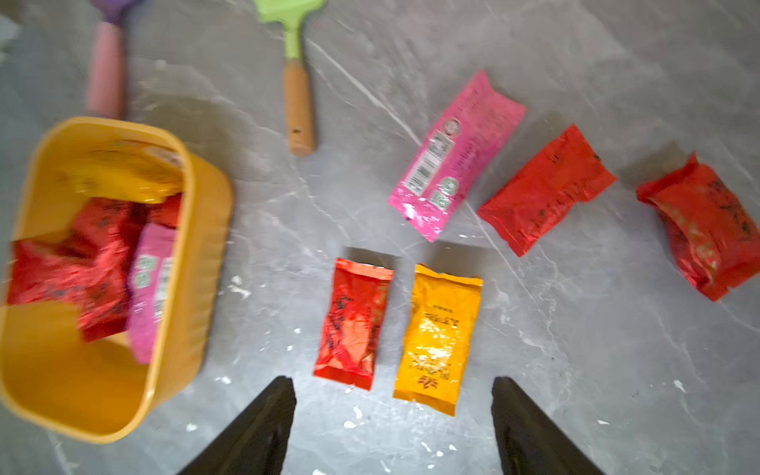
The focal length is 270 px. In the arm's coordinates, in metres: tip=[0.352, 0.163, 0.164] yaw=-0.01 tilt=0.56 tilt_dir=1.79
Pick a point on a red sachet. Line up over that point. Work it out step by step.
Red sachet: at (354, 325)
Where the gripper would land: (408, 318)
Error right in the image ≈ -0.046 m
Error up in the image ≈ -0.007 m
Image right, in the arm's axes = (cos(yaw), sin(yaw)) = (cos(-0.01), sin(-0.01)) = (1.000, -0.010)
Image up, in the arm's axes = (-sin(yaw), cos(yaw)) = (0.010, 1.000)
Move = error right * image right + error up * image up = -0.046 * (1.000, -0.010) + (-0.007) * (0.010, 1.000) = (-0.046, -0.007) m
New position = tip + move = (0.352, 0.163) + (-0.046, -0.007) = (0.306, 0.156) m
Distance to move = sqrt((-0.046)^2 + (-0.007)^2) = 0.047 m
Already lined up (within 0.02 m)? 0.047 >= 0.02, so no
